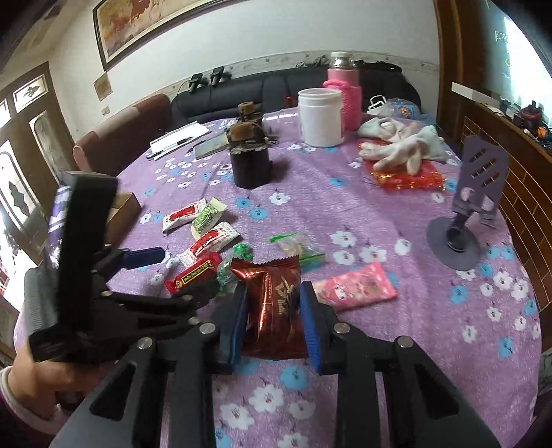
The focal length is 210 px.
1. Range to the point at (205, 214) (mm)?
Looks like 251 millimetres.
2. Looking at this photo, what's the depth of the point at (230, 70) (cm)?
That's 127.6 centimetres.
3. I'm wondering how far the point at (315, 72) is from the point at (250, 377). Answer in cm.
roughly 151.2 centimetres
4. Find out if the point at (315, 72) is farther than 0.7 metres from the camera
Yes.
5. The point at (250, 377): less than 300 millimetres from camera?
Yes.
